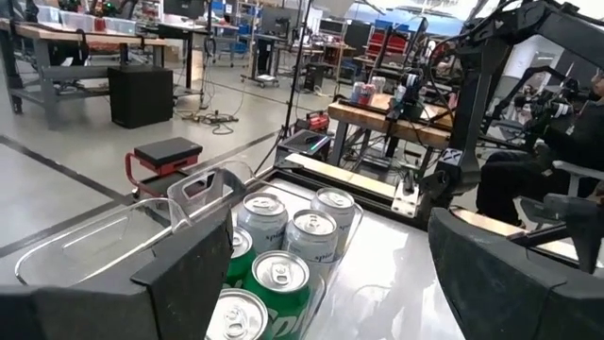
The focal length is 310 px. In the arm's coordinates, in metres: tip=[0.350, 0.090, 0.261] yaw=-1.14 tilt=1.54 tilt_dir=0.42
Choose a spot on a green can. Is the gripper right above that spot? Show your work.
Green can: pixel (276, 281)
Where the gripper would land: below the picture
Offset right in the picture ≈ -0.014 m
Offset up in the picture ≈ 0.121 m
Picture right, in the arm's axes = (cos(yaw), sin(yaw)) = (cos(-1.14), sin(-1.14)) = (0.418, -0.909)
Picture up, in the arm's axes = (-sin(yaw), cos(yaw)) = (0.909, 0.418)
Move = offset right · picture right + offset up · picture up = -0.014 · (0.418, -0.909) + 0.121 · (0.909, 0.418) = (0.104, 0.063) m
New position = tip + move = (0.350, 0.090) + (0.104, 0.063) = (0.454, 0.153) m
Distance to move = √(0.104² + 0.063²) = 0.122 m
Lined up (within 0.02 m)? 0.122 ≥ 0.02, so no
